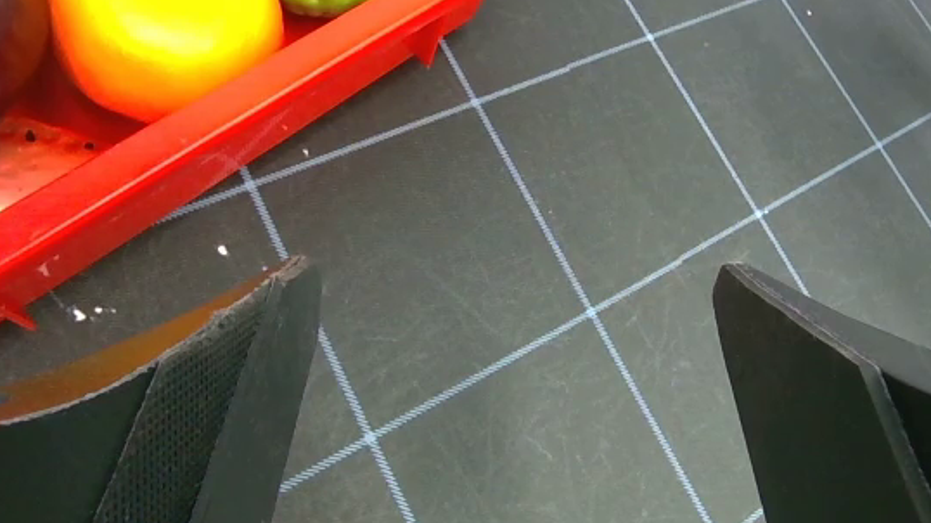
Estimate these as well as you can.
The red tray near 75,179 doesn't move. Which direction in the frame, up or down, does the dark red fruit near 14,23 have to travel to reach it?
Down
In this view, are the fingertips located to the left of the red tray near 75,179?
No
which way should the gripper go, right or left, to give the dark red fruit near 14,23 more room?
Right
